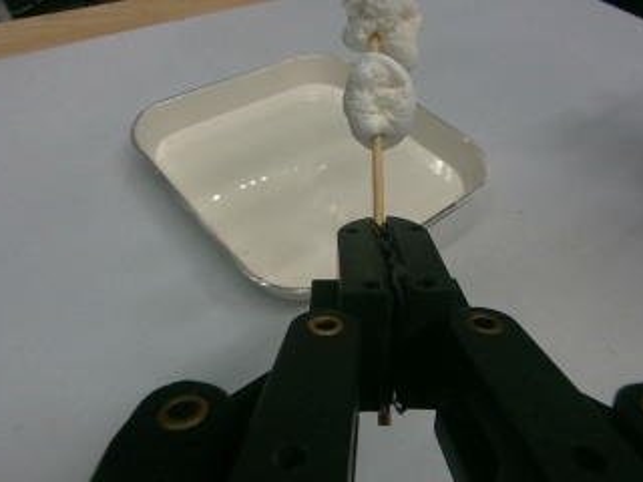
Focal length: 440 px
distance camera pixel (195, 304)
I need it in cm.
Roughly 18.8 cm
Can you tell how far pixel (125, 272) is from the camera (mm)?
Roughly 196 mm
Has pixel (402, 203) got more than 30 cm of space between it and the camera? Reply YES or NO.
NO
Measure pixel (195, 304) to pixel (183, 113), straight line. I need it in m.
Roughly 0.122 m
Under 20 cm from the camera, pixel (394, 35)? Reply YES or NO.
YES
